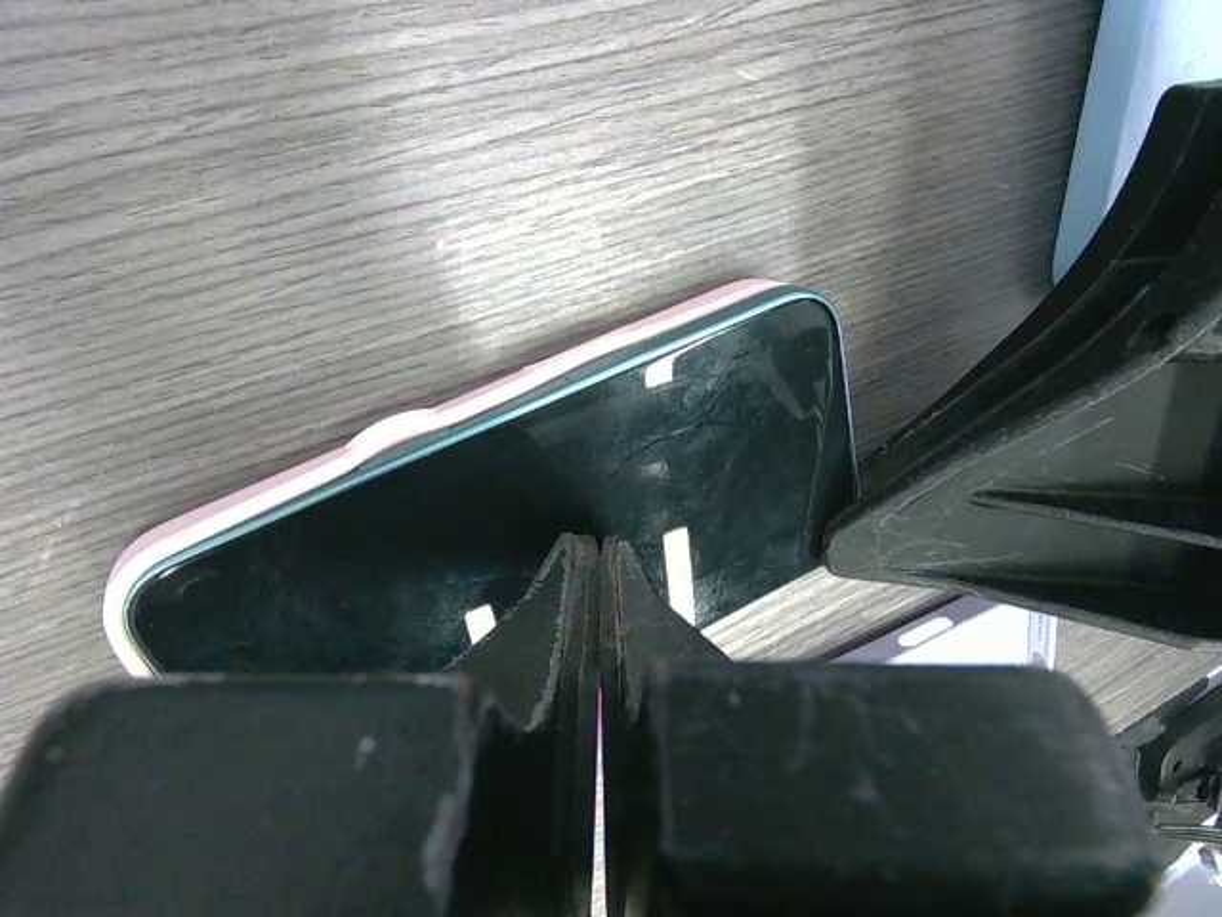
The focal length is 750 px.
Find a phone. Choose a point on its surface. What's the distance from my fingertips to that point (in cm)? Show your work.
Where the fingertips would meet: at (596, 554), depth ~ 14.9 cm
Phone: at (690, 434), depth ~ 15.4 cm
Forward = object depth - fingertip depth = 15.4 - 14.9 = 0.5 cm
Right of the fingertips ~ 1.9 cm
Down from the fingertips ~ -2.4 cm
Distance = sqrt(forward**2 + right**2 + down**2) = sqrt(0.5**2 + 1.9**2 + (-2.4)**2) = 3.1 cm
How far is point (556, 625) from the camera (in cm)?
9.8
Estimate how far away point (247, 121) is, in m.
0.119
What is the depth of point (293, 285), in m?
0.130
